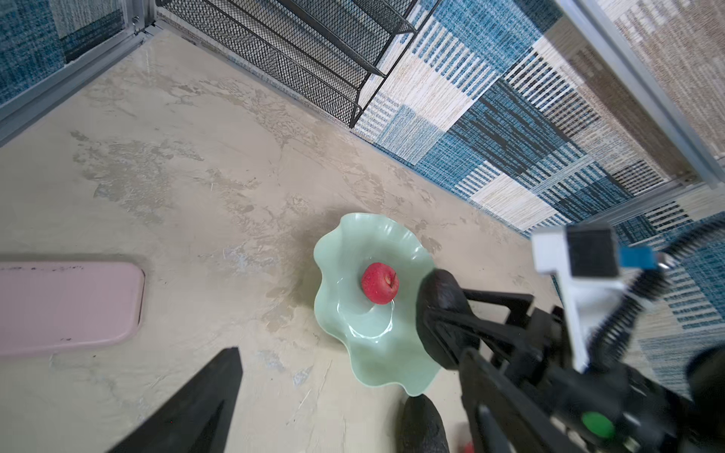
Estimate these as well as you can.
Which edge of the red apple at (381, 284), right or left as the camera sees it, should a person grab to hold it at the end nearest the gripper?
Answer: left
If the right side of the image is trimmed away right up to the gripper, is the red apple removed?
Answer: yes
